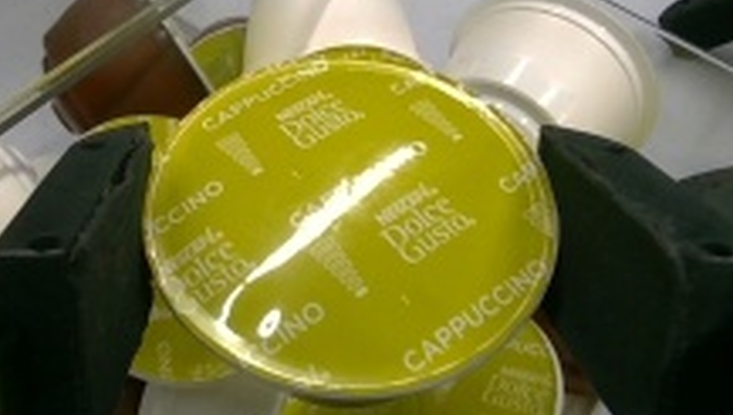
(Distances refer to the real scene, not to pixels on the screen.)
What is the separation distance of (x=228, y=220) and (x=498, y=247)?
31mm

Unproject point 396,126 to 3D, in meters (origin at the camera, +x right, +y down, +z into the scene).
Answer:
(0.004, -0.010, 0.092)

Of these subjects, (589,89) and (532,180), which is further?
(589,89)

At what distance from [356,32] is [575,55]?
1.92 inches

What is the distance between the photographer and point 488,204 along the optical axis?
0.294 ft

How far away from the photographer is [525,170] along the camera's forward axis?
92 millimetres

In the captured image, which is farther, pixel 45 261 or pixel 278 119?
pixel 278 119

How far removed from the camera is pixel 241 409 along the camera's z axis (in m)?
0.149

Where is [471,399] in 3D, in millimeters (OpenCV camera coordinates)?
(17, 32, 129)

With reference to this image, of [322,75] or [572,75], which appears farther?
[572,75]

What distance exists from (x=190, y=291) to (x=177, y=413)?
76mm

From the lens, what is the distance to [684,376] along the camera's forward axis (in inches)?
2.97

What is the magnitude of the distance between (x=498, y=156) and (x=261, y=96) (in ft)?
0.100

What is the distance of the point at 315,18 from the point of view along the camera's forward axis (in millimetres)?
172

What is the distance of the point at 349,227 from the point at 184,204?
0.065ft

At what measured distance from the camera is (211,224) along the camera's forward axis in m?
0.085

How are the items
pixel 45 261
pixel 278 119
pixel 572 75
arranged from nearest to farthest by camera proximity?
pixel 45 261, pixel 278 119, pixel 572 75

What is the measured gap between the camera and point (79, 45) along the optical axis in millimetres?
153

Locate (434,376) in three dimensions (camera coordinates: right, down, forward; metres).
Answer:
(0.007, 0.017, 0.080)

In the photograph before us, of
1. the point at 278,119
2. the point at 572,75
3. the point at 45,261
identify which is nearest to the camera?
the point at 45,261

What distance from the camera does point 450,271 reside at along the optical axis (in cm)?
8.5

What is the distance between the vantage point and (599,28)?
0.553 ft
